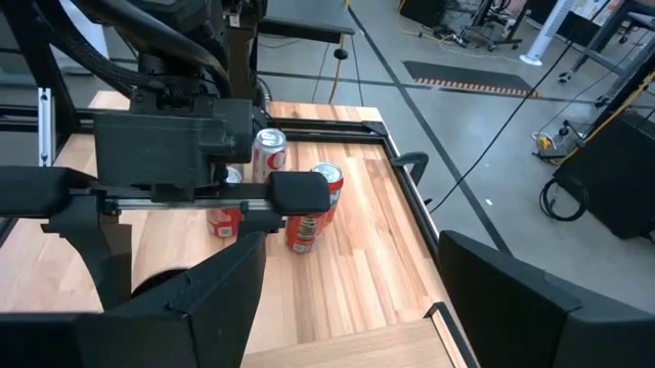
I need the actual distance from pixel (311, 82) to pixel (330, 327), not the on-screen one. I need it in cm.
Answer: 259 cm
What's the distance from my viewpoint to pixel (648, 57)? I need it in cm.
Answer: 270 cm
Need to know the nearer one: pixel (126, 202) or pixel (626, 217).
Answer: Pixel (126, 202)
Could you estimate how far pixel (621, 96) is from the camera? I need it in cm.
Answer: 283 cm
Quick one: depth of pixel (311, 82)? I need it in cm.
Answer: 284 cm
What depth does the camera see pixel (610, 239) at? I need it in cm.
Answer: 205 cm
